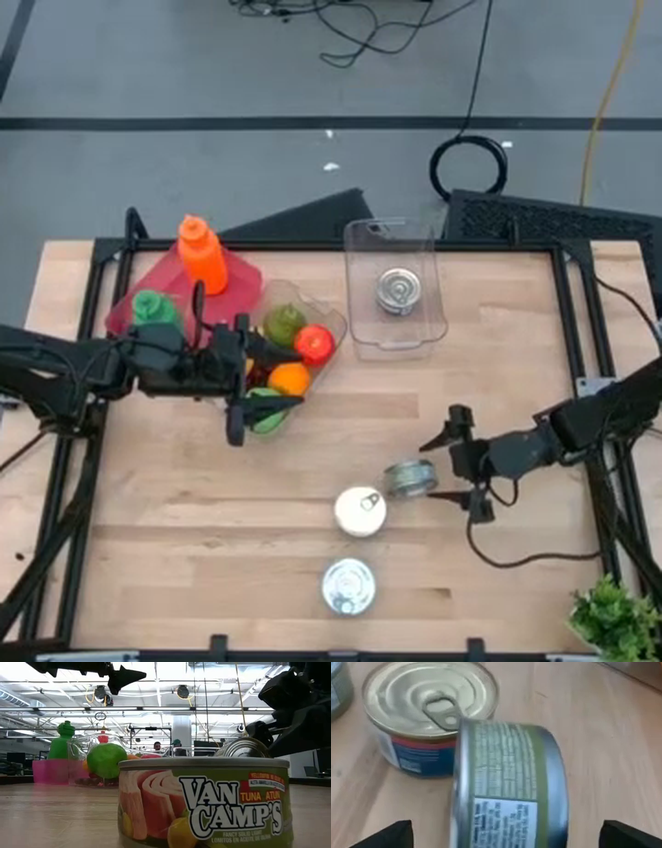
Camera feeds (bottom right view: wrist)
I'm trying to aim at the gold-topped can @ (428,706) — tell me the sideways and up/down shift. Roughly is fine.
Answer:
Left 40 millimetres; up 35 millimetres
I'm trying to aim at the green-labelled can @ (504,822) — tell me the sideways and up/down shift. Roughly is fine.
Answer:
Left 1 millimetre; up 10 millimetres
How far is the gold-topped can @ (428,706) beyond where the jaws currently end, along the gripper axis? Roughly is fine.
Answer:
85 millimetres
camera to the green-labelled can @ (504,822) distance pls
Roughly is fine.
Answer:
94 millimetres
